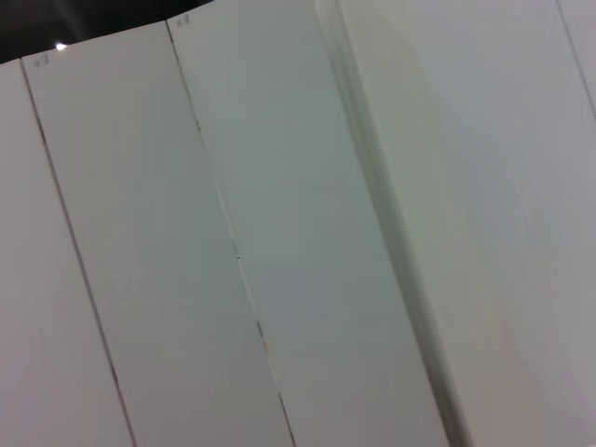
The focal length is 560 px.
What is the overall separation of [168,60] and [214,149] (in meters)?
0.263

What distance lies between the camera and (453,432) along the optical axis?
1.464 metres

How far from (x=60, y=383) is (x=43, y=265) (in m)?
0.310

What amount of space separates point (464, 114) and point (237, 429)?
3.482 feet

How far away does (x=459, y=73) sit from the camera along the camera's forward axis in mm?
809

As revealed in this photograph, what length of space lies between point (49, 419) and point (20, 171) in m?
0.651

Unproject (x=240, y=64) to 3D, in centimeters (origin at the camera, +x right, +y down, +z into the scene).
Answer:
(-16.1, -40.7, 143.0)

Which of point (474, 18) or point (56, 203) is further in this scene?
point (56, 203)

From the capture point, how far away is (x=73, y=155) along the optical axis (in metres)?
1.518

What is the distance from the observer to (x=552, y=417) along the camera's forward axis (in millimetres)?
872

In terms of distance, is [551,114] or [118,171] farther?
[118,171]

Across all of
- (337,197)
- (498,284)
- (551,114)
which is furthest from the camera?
(337,197)

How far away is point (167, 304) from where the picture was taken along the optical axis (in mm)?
1525

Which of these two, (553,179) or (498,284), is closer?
(553,179)

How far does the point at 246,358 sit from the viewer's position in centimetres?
151.8

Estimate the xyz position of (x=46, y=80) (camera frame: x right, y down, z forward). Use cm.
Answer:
(-67.8, -38.1, 149.5)

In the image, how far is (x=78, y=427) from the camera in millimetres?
1476

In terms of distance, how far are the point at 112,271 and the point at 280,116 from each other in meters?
0.611

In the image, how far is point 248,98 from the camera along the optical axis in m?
1.449

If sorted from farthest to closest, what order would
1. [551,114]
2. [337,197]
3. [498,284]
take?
[337,197] > [498,284] > [551,114]

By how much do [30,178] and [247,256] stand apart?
23.99 inches

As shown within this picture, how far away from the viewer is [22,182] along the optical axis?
1505mm

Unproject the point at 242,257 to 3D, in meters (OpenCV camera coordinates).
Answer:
(-0.166, 0.085, 1.508)
